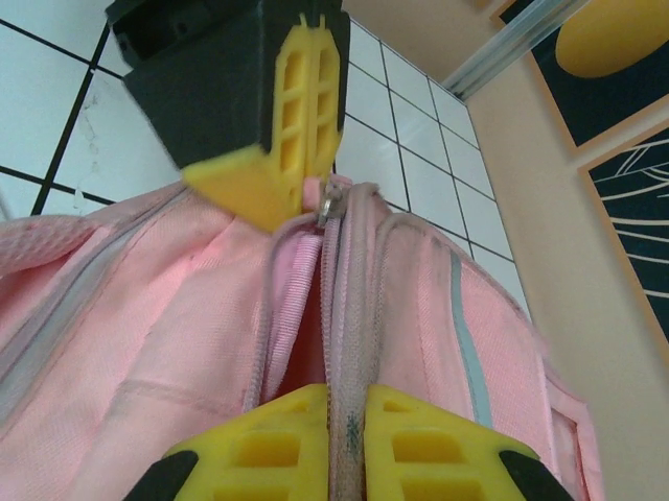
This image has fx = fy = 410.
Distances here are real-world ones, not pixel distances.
Length of the straight line joining the spot at column 353, row 157 and the spot at column 349, row 77?
12.6 cm

Length of the straight line joining the spot at column 312, row 276 and the spot at column 211, row 459?
7.0 cm

Length of the straight line joining the spot at column 117, row 102 and the spot at column 342, row 349?
25.4 cm

Pick the nearer of the spot at column 117, row 102 and the spot at column 349, row 77.
the spot at column 117, row 102

Looking at this photo, what's the depth of the spot at column 211, row 459?
6.2 cm

